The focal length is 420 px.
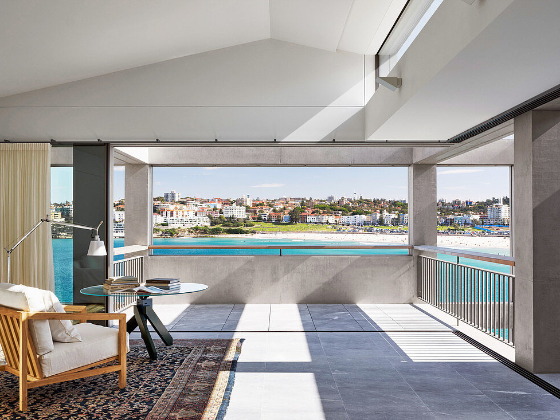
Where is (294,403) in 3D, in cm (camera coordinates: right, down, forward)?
(10, 137, 300)

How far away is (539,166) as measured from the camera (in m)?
3.60

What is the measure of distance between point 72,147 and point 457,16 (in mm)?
4342

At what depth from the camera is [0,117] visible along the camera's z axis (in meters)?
4.97

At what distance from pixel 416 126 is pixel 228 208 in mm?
4107

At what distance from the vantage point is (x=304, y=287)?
6698mm

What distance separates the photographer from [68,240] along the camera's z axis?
4.95m

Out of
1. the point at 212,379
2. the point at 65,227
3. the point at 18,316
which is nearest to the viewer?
the point at 18,316

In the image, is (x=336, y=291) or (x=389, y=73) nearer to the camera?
(x=389, y=73)

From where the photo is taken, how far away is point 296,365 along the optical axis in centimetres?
380

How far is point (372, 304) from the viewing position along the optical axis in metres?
6.64

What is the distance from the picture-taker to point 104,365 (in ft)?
12.6

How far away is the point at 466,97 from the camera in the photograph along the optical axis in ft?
11.1

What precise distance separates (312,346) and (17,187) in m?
3.84

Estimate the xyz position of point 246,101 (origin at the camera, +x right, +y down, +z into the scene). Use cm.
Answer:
(-40, -130, 503)

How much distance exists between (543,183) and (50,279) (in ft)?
17.0

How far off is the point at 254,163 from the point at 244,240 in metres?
1.45

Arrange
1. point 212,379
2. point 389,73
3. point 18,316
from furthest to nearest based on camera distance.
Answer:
point 389,73 > point 212,379 > point 18,316

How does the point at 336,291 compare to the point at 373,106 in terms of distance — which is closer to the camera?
the point at 373,106

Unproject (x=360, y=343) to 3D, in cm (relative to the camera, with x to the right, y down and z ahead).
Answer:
(87, 143, 452)

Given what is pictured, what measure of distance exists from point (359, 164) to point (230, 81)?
2.78m

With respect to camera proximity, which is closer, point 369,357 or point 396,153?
point 369,357

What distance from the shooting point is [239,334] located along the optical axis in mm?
4841
